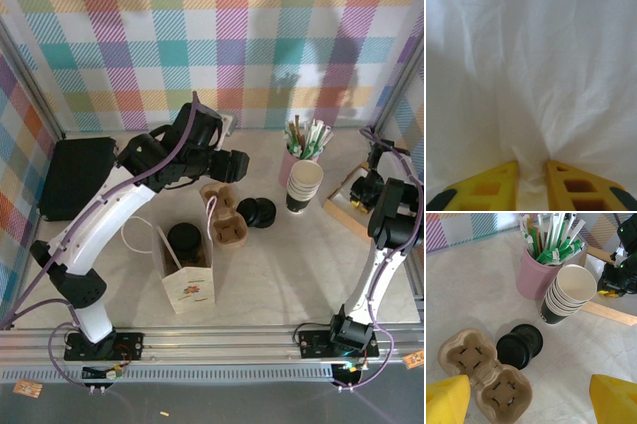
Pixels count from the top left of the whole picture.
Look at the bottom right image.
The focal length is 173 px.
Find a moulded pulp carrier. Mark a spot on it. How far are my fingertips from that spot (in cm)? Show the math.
Where the fingertips would meet: at (529, 384), depth ≈ 9.3 cm
Moulded pulp carrier: at (484, 375), depth ≈ 35.1 cm
Ahead = object depth − fingertip depth = 35.1 − 9.3 = 25.8 cm
Right of the fingertips ≈ -9.0 cm
Down from the fingertips ≈ 8.1 cm
Distance = √(ahead² + right² + down²) = √(25.8² + (-9.0)² + 8.1²) = 28.5 cm
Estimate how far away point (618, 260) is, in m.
0.48
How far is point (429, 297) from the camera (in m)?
0.46
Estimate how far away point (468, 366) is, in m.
0.39
